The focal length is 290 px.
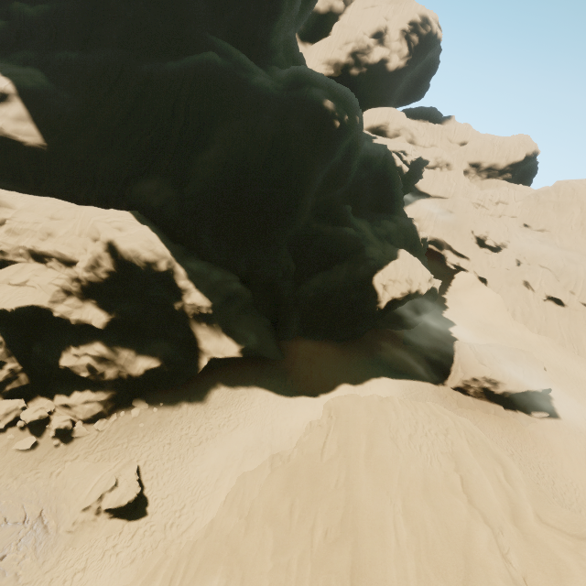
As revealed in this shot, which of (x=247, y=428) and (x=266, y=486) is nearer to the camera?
(x=266, y=486)

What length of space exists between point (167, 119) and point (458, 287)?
58.1 metres

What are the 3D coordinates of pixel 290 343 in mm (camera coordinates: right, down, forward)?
(-260, 5761, 33219)

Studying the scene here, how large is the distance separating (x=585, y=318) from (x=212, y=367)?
5730cm

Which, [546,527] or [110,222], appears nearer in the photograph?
[546,527]

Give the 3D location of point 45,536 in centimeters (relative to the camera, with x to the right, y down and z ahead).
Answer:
(-1292, 1268, 1528)

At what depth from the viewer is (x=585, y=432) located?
31031 millimetres

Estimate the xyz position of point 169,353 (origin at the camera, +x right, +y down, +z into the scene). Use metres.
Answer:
(-10.13, 5.01, 24.11)

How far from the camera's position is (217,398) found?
25.8 metres

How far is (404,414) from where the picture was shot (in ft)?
50.3

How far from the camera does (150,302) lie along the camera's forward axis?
24.0 meters

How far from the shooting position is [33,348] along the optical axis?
19.5m

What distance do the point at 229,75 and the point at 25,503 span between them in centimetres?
3881

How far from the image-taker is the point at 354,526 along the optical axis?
1130cm

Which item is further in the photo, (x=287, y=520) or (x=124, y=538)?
(x=124, y=538)

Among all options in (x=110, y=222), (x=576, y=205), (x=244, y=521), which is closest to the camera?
(x=244, y=521)

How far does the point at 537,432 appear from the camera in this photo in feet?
101

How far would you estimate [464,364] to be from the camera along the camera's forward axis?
35188mm

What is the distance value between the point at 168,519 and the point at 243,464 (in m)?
5.35

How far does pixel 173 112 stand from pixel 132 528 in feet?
119

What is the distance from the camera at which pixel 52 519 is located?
1580cm

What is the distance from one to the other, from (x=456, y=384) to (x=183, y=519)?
30.7 m

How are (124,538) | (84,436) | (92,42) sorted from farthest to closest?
(92,42)
(84,436)
(124,538)
